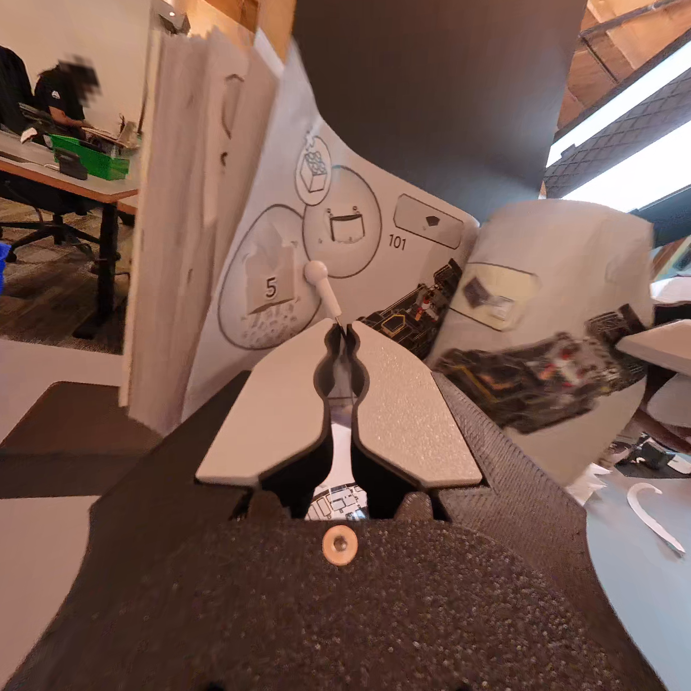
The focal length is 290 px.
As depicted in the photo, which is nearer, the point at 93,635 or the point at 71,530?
the point at 93,635

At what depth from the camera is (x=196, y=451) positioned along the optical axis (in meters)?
0.068

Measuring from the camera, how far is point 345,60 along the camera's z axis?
12.2cm

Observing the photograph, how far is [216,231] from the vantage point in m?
0.090

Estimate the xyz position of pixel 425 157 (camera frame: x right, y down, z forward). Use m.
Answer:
(0.046, -0.108, 0.166)

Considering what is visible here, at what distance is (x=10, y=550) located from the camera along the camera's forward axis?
0.597ft

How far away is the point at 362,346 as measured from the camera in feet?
0.349

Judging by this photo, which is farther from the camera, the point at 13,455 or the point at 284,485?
the point at 13,455

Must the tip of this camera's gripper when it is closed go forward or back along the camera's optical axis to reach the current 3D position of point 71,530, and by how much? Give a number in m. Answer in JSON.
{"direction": "forward", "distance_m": 0.059}

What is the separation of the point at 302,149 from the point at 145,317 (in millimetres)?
77

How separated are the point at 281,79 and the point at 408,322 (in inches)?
4.41

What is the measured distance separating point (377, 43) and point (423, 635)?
0.197m

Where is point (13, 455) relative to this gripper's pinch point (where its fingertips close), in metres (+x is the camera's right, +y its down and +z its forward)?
(-0.261, 0.096, 0.085)

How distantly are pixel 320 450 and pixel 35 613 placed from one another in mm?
231

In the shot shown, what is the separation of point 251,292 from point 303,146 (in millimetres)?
53

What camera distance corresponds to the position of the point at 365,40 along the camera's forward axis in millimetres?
126

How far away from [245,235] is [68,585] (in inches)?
9.64

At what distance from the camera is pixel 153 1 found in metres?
2.853

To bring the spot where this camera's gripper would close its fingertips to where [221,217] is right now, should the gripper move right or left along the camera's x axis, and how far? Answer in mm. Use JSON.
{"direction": "left", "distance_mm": 37}

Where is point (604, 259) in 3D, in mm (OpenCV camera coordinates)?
(103, -34, 115)

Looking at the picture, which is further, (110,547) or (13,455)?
(13,455)

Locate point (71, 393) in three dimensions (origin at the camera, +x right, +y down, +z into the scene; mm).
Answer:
(-280, 49, 296)

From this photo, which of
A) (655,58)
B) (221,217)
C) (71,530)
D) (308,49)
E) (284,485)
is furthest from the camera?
(655,58)

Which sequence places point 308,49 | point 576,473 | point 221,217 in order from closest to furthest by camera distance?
point 221,217 → point 308,49 → point 576,473

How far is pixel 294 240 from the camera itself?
0.105 m

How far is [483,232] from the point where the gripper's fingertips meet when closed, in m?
0.089

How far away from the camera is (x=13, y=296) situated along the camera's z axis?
57.77 inches
